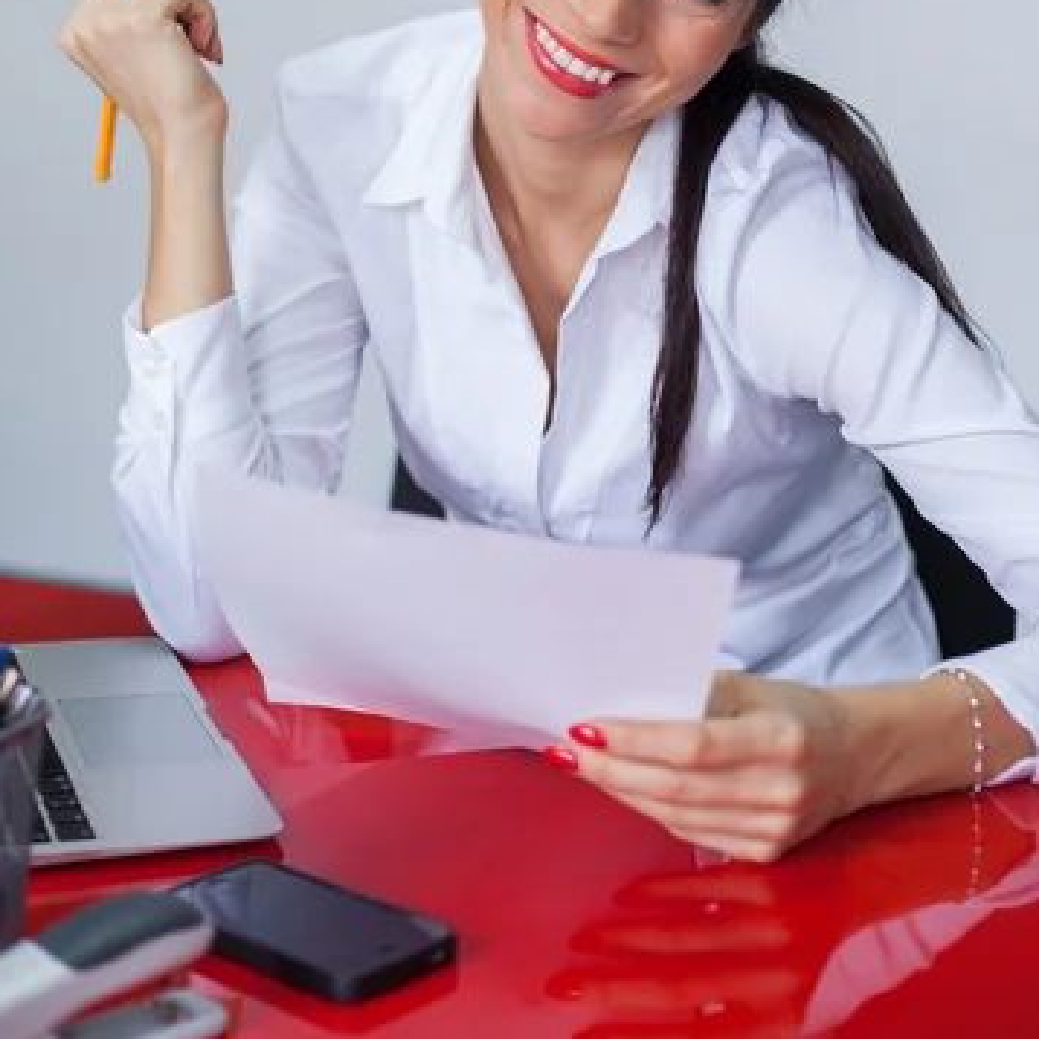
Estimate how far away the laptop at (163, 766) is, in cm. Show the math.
Opposite edges: (33, 829), (283, 828)
Real size parallel to the image plane ~ 10.6 cm
Size in the image = sqrt((283 - 33)**2 + (829 - 828)**2) = 250 px
Focal length ~ 3650 px
Distance from the camera = focal length * real size / size in the image = 3650 * 10.6 / 250 = 154.8 cm
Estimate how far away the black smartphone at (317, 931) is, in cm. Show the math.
Opposite edges: (180, 885), (428, 976)
Real size parallel to the image plane ~ 10.1 cm
Size in the image = sqrt((428 - 180)**2 + (976 - 885)**2) = 264 px
Distance from the camera = focal length * real size / size in the image = 3650 * 10.1 / 264 = 139.6 cm
